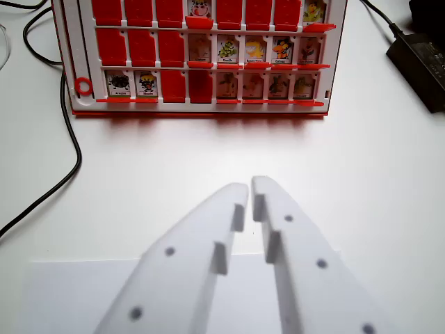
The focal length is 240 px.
Q1. Let me know the depth of the black power adapter at <420, 63>. Round it.
A1. The depth is 33 cm.

Q2. Work out which of the spot at <131, 65> and the spot at <29, 49> is closer to the camera.
A2. Looks like the spot at <131, 65>.

Q3. Measure the black power adapter at <420, 63> to the spot at <314, 188>, straight line. Round it.
A3. Somewhere around 25 cm.

Q4. how far away is the spot at <29, 49> from the spot at <342, 161>
Round it.
A4. ~44 cm

Q5. Could you estimate how far the spot at <191, 28> is from the camera? Round it.
A5. Its depth is about 26 cm.

Q6. Please give distance of the spot at <336, 246> from the spot at <131, 65>. Round it.
A6. About 29 cm apart.

Q7. quick q: the spot at <342, 161> farther from cam than the spot at <92, 262>?
A7. Yes

